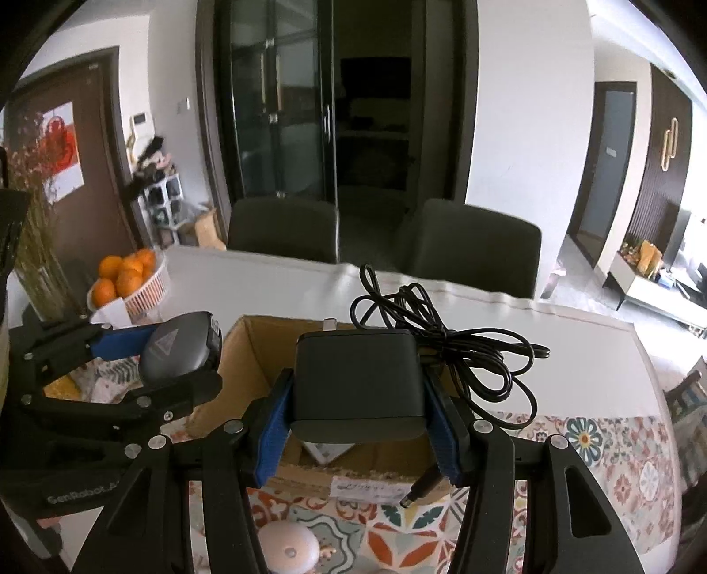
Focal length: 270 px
Side to side, the width of the black power adapter is about 51 mm.
Relative to the camera, the black power adapter sits at a depth of 103 mm.
The range from the camera to the case is 121 mm.
The case at (176, 349) lies at a distance from the black power adapter at (358, 379) of about 99 mm.
